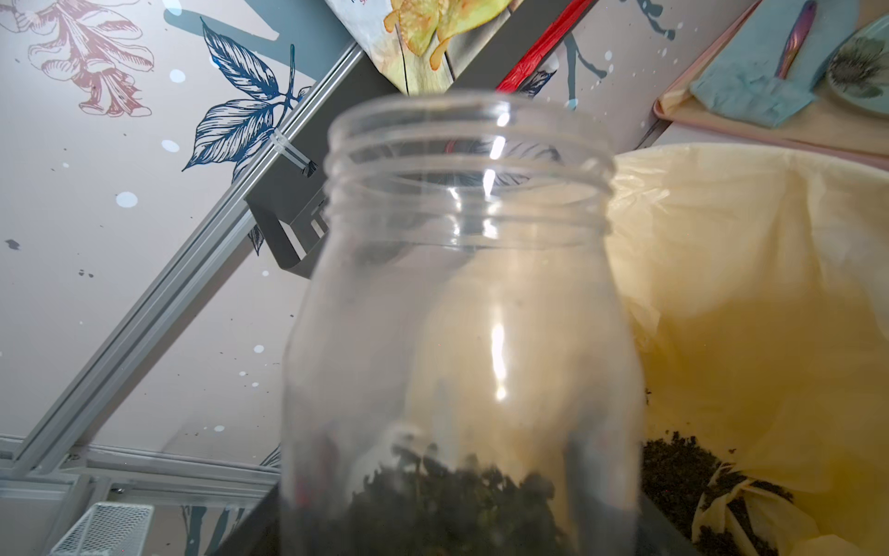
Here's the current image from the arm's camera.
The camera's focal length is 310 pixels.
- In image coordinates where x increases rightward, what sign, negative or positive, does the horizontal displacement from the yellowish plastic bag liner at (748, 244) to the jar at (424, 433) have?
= negative
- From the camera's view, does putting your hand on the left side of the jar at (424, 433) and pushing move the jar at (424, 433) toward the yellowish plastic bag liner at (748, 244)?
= yes
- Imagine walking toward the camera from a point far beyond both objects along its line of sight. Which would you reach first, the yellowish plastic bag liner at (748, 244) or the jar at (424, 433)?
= the yellowish plastic bag liner
